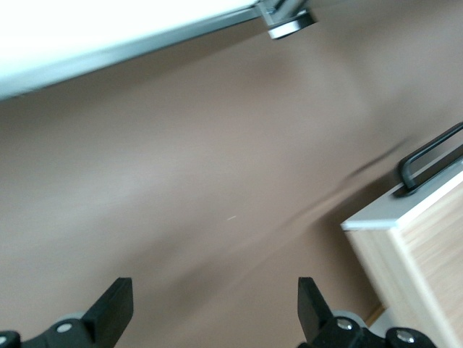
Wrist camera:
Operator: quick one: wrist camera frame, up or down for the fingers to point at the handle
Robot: Up, in the image.
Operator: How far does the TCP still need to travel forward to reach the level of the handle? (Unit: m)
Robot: Approximately 0.18 metres.
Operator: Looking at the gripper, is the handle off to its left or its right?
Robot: Right, judging by the image.
